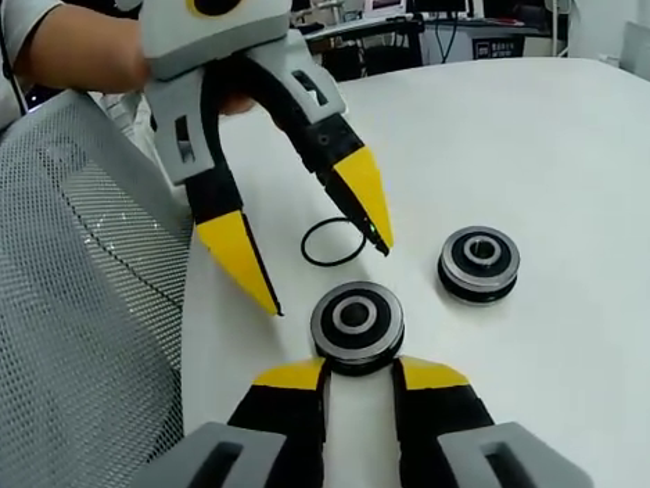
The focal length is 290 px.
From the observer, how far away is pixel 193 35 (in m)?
0.094

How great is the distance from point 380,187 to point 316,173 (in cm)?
3.2

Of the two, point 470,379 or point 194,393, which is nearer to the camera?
point 470,379

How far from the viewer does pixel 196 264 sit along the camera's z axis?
20.9 cm

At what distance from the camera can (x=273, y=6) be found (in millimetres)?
101

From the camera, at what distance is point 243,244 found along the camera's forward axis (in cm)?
11.6

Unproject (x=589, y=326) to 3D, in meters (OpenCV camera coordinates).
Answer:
(0.128, 0.045, 0.096)

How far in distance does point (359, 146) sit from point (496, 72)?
0.499 meters

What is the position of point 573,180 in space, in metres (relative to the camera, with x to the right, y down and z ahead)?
(0.199, -0.047, 0.170)

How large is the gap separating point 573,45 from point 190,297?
2.813 meters

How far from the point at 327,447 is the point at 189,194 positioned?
0.395ft

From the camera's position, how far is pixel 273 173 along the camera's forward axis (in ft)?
0.918

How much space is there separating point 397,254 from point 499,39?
221.8 centimetres

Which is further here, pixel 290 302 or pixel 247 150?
pixel 247 150

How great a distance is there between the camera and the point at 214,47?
10.9 cm

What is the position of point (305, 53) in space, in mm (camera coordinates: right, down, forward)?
(-12, -99, 130)

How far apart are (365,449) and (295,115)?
0.492ft

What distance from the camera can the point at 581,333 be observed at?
9.6 centimetres

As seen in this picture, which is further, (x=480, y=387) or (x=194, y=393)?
(x=194, y=393)

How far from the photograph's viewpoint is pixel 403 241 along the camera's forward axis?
0.174m

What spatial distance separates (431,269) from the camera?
15.4cm

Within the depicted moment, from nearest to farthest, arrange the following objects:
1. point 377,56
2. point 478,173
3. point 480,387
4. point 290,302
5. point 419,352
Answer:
point 480,387, point 419,352, point 290,302, point 478,173, point 377,56

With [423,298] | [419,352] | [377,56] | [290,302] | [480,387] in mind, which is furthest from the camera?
[377,56]
